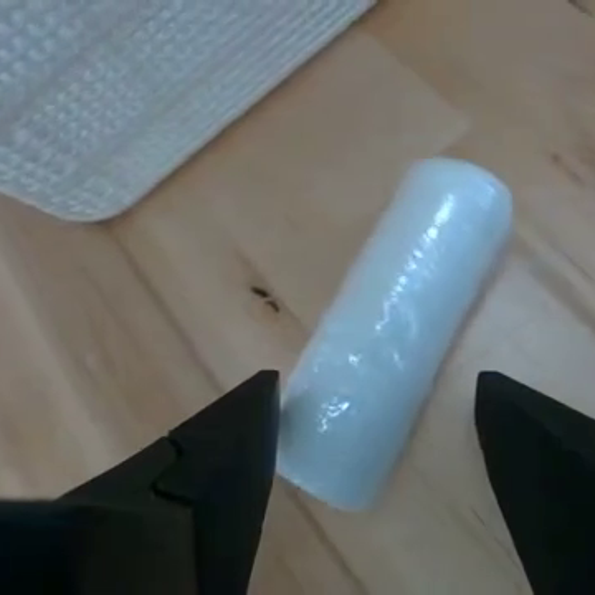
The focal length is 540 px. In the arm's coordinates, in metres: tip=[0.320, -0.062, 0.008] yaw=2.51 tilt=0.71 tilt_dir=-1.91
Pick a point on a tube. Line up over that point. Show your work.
Tube: pixel (397, 324)
Where the gripper would land: (384, 395)
Error right in the image ~ 0.004 m
Error up in the image ~ 0.015 m
Image right, in the arm's axes = (cos(yaw), sin(yaw)) = (cos(2.51), sin(2.51)) = (-0.807, 0.590)
Image up, in the arm's axes = (-sin(yaw), cos(yaw)) = (-0.590, -0.807)
Move = error right * image right + error up * image up = 0.004 * (-0.807, 0.590) + 0.015 * (-0.590, -0.807) = (-0.012, -0.010) m
New position = tip + move = (0.320, -0.062) + (-0.012, -0.010) = (0.308, -0.072) m
Distance to move = sqrt((-0.012)**2 + (-0.010)**2) = 0.016 m
Already lined up (within 0.02 m)? 0.016 < 0.02, so yes
